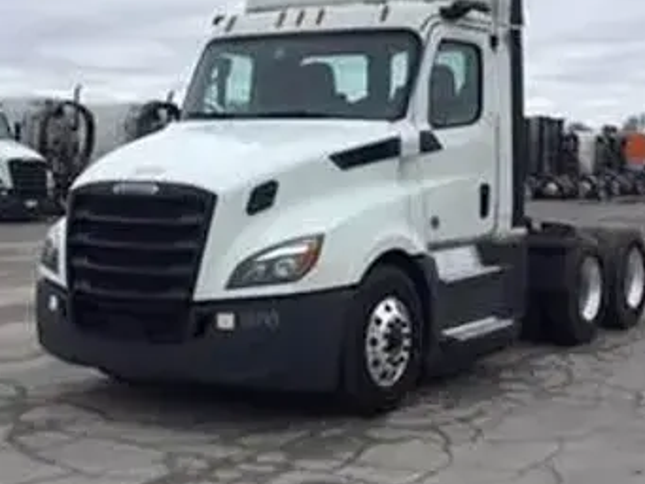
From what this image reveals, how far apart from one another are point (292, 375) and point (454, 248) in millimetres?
1961

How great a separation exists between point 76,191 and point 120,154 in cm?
47

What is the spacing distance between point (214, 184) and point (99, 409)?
168 cm

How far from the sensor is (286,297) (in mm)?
7992

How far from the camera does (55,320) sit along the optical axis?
8.69 m

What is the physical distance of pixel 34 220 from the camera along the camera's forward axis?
31.8 meters

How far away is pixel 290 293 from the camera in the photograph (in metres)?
8.00

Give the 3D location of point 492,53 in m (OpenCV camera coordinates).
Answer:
(1.23, -1.36, 9.98)

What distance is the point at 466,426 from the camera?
27.3ft

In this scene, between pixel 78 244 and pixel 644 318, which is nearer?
pixel 78 244

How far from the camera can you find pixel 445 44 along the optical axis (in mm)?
9421

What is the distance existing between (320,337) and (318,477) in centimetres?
121

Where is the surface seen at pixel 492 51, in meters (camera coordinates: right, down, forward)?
(1.23, -1.38, 9.98)

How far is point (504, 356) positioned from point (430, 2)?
119 inches

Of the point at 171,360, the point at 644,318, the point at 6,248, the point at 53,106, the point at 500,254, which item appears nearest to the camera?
the point at 171,360

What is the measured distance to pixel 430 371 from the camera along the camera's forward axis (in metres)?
9.40

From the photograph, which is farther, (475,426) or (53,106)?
(53,106)

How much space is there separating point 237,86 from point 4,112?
28174mm

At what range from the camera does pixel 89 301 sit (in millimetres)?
8449

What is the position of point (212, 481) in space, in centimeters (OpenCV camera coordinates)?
(-54, 118, 686)

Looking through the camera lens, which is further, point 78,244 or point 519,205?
point 519,205

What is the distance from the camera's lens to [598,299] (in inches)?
492

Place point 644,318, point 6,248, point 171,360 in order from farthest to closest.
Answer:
1. point 6,248
2. point 644,318
3. point 171,360
